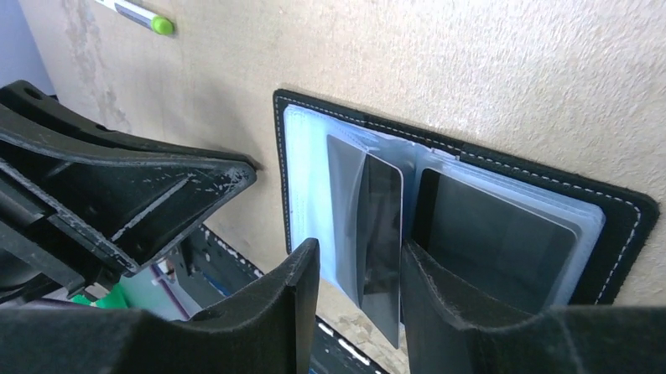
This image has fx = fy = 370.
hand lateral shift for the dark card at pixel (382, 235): Right 0.010 m
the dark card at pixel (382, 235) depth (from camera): 0.161 m
